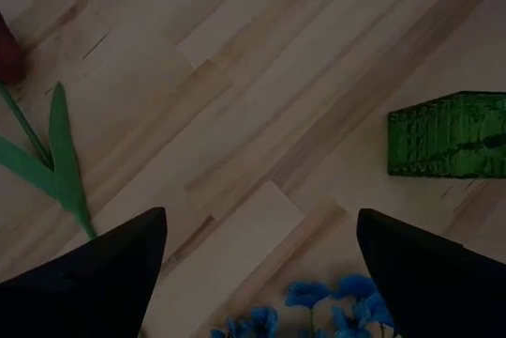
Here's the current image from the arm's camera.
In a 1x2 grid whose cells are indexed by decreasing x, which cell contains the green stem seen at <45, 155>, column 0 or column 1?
column 1

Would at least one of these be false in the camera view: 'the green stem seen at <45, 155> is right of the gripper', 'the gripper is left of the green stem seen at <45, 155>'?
yes

